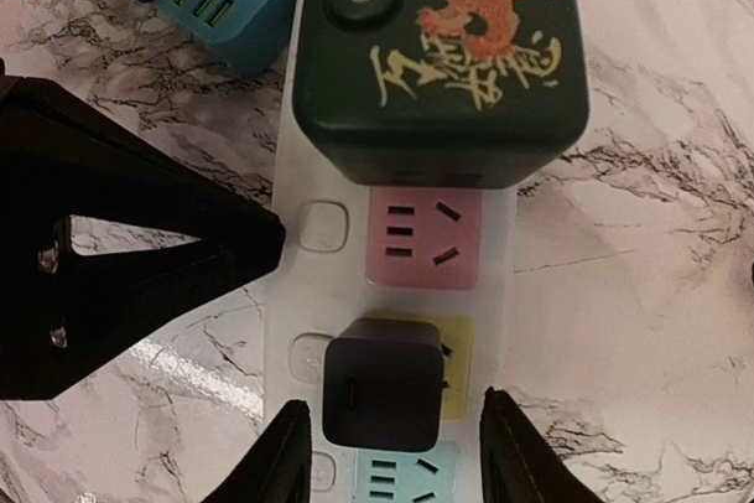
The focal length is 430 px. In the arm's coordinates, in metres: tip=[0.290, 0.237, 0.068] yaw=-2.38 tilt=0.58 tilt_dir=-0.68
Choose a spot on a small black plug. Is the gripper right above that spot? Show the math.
Small black plug: pixel (381, 385)
Where the gripper would land: (390, 419)
Gap right in the image ≈ -0.002 m
Gap up in the image ≈ 0.009 m
Image right, in the arm's axes = (cos(yaw), sin(yaw)) = (cos(-2.38), sin(-2.38)) = (-0.724, -0.690)
Image up, in the arm's axes = (-sin(yaw), cos(yaw)) = (0.690, -0.724)
Move = gap right · image right + gap up · image up = -0.002 · (-0.724, -0.690) + 0.009 · (0.690, -0.724) = (0.008, -0.005) m
New position = tip + move = (0.290, 0.237) + (0.008, -0.005) = (0.298, 0.232) m
Distance to move = √(0.008² + (-0.005)²) = 0.009 m
Lined up (within 0.02 m)? 0.009 < 0.02, so yes
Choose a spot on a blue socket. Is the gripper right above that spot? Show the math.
Blue socket: pixel (403, 478)
Where the gripper would land: (390, 419)
Gap right in the image ≈ 0.001 m
Gap up in the image ≈ -0.035 m
Image right, in the arm's axes = (cos(yaw), sin(yaw)) = (cos(-2.38), sin(-2.38)) = (-0.724, -0.690)
Image up, in the arm's axes = (-sin(yaw), cos(yaw)) = (0.690, -0.724)
Move = gap right · image right + gap up · image up = 0.001 · (-0.724, -0.690) + (-0.035) · (0.690, -0.724) = (-0.025, 0.025) m
New position = tip + move = (0.290, 0.237) + (-0.025, 0.025) = (0.265, 0.262) m
Distance to move = √((-0.025)² + 0.025²) = 0.035 m
Lined up (within 0.02 m)? 0.035 ≥ 0.02, so no
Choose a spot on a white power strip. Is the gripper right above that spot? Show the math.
White power strip: pixel (334, 305)
Where the gripper would land: (390, 419)
Gap right in the image ≈ -0.020 m
Gap up in the image ≈ 0.024 m
Image right, in the arm's axes = (cos(yaw), sin(yaw)) = (cos(-2.38), sin(-2.38)) = (-0.724, -0.690)
Image up, in the arm's axes = (-sin(yaw), cos(yaw)) = (0.690, -0.724)
Move = gap right · image right + gap up · image up = -0.020 · (-0.724, -0.690) + 0.024 · (0.690, -0.724) = (0.031, -0.004) m
New position = tip + move = (0.290, 0.237) + (0.031, -0.004) = (0.321, 0.233) m
Distance to move = √(0.031² + (-0.004)²) = 0.031 m
Lined up (within 0.02 m)? 0.031 ≥ 0.02, so no
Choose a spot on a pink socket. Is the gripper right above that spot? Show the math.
Pink socket: pixel (425, 237)
Where the gripper would land: (390, 419)
Gap right in the image ≈ 0.008 m
Gap up in the image ≈ 0.045 m
Image right, in the arm's axes = (cos(yaw), sin(yaw)) = (cos(-2.38), sin(-2.38)) = (-0.724, -0.690)
Image up, in the arm's axes = (-sin(yaw), cos(yaw)) = (0.690, -0.724)
Move = gap right · image right + gap up · image up = 0.008 · (-0.724, -0.690) + 0.045 · (0.690, -0.724) = (0.025, -0.038) m
New position = tip + move = (0.290, 0.237) + (0.025, -0.038) = (0.315, 0.199) m
Distance to move = √(0.025² + (-0.038)²) = 0.045 m
Lined up (within 0.02 m)? 0.045 ≥ 0.02, so no
